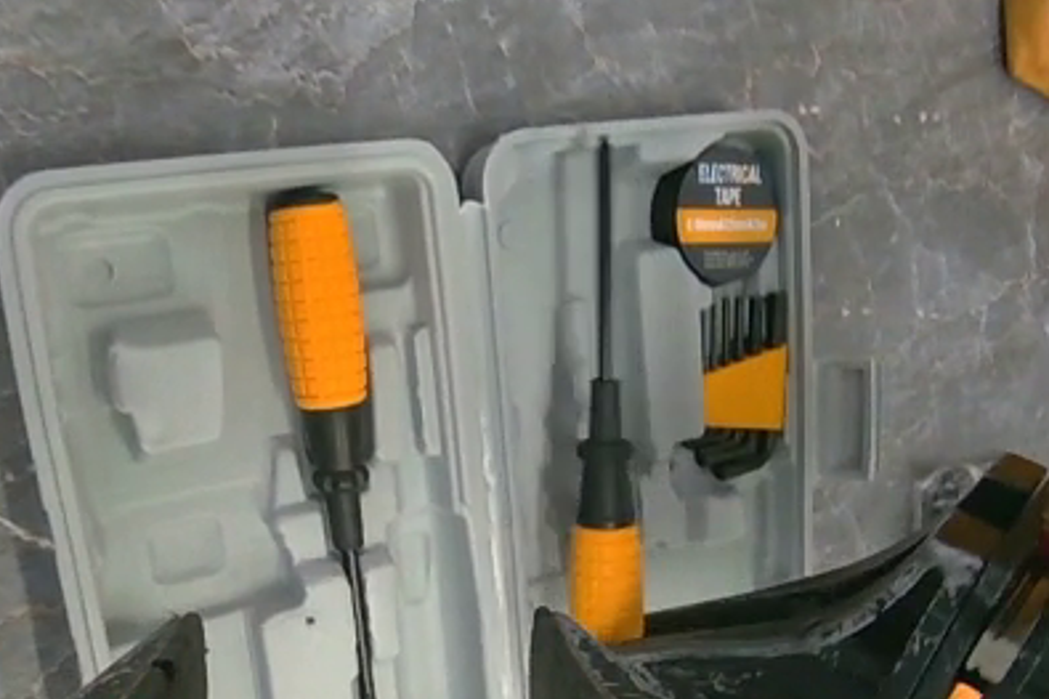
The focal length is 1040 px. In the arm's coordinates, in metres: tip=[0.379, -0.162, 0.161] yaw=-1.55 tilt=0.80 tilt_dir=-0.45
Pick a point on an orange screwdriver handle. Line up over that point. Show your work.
Orange screwdriver handle: pixel (314, 269)
Where the gripper would land: (142, 496)
Gap right in the picture ≈ 0.043 m
Gap up in the picture ≈ 0.058 m
Picture right, in the arm's axes = (cos(yaw), sin(yaw)) = (cos(-1.55), sin(-1.55)) = (0.021, -1.000)
Picture up, in the arm's axes = (-sin(yaw), cos(yaw)) = (1.000, 0.021)
Move = gap right × picture right + gap up × picture up = 0.043 × (0.021, -1.000) + 0.058 × (1.000, 0.021) = (0.059, -0.042) m
Goal = tip + move = (0.379, -0.162) + (0.059, -0.042) = (0.438, -0.204) m
Length of the move = √(0.059² + (-0.042)²) = 0.072 m
Lined up before moving (within 0.02 m)? 0.072 ≥ 0.02, so no
